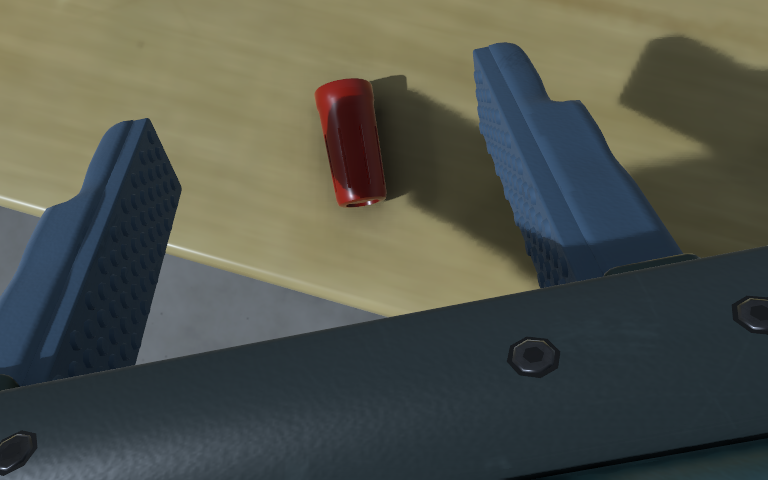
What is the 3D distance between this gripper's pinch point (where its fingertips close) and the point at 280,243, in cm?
6.5

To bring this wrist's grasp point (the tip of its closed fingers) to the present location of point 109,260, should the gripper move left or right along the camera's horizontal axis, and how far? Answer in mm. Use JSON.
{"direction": "left", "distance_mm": 33}

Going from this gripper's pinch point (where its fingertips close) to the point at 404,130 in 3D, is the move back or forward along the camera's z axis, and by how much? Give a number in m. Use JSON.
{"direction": "forward", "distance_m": 0.057}

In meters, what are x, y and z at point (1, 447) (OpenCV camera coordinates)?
(-0.037, 0.020, 0.064)

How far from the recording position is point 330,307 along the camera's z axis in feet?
3.133

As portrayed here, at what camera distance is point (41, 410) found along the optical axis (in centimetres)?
6.7

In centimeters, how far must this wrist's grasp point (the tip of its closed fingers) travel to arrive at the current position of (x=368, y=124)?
4.6

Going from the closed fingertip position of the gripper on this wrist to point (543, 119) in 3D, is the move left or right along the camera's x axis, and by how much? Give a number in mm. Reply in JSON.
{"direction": "right", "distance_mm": 42}

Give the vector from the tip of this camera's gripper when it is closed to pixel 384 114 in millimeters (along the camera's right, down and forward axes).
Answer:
(15, -13, 58)

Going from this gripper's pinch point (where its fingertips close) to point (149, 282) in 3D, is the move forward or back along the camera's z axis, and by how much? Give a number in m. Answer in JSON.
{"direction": "back", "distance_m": 0.021}

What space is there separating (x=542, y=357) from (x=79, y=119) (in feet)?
0.652

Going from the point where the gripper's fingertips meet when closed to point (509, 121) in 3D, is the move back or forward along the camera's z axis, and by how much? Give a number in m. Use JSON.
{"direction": "back", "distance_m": 0.033}

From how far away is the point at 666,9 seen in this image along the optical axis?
0.673 ft

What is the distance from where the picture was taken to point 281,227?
0.676ft

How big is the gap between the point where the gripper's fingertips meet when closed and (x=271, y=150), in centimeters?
6.3

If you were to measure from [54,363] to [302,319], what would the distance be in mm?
873

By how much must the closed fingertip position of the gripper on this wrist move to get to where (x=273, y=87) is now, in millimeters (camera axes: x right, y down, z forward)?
(-21, -22, 62)

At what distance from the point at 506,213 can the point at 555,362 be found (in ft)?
0.475

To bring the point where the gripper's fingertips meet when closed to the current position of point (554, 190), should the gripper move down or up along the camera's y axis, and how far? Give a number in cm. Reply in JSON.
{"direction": "down", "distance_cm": 1.9}

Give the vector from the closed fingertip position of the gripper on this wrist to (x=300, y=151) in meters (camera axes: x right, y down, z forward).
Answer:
(-0.012, -0.001, 0.059)
